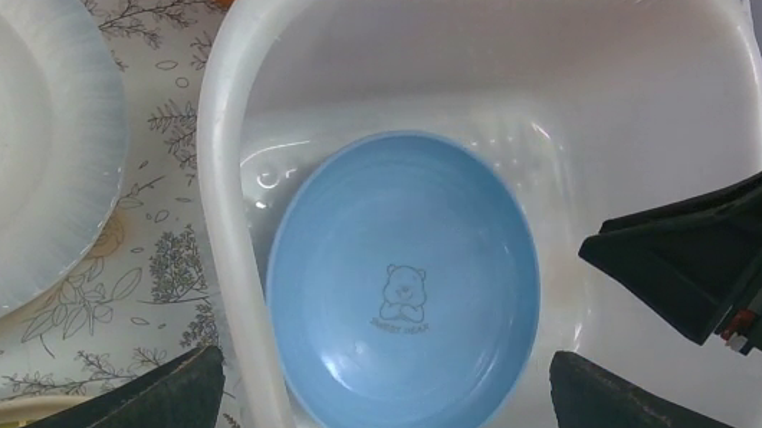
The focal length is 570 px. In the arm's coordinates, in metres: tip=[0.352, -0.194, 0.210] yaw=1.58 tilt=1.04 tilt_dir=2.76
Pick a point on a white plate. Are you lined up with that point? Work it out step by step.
White plate: at (32, 88)
Going straight down, the gripper lands at: (202, 339)
Gap right in the image: about -0.084 m
Gap up in the image: about 0.117 m
Image right, in the arm's axes = (cos(yaw), sin(yaw)) = (cos(1.58), sin(1.58)) = (-0.009, 1.000)
Image up, in the arm's axes = (-sin(yaw), cos(yaw)) = (-1.000, -0.009)
Move = gap right * image right + gap up * image up = -0.084 * (-0.009, 1.000) + 0.117 * (-1.000, -0.009) = (-0.116, -0.085) m
New position = tip + move = (0.352, -0.194) + (-0.116, -0.085) = (0.236, -0.279) m
Distance to move = sqrt((-0.116)^2 + (-0.085)^2) = 0.144 m
Lined up (within 0.02 m)? 0.144 >= 0.02, so no
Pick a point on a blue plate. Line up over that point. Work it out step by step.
Blue plate: at (403, 273)
Going straight down, the gripper lands at: (202, 339)
Gap right in the image: about 0.123 m
Gap up in the image: about 0.041 m
Image right, in the arm's axes = (cos(yaw), sin(yaw)) = (cos(1.58), sin(1.58)) = (-0.009, 1.000)
Image up, in the arm's axes = (-sin(yaw), cos(yaw)) = (-1.000, -0.009)
Move = gap right * image right + gap up * image up = 0.123 * (-0.009, 1.000) + 0.041 * (-1.000, -0.009) = (-0.042, 0.123) m
New position = tip + move = (0.352, -0.194) + (-0.042, 0.123) = (0.310, -0.071) m
Distance to move = sqrt((-0.042)^2 + 0.123^2) = 0.130 m
Lined up already (within 0.02 m)? 0.130 >= 0.02, so no
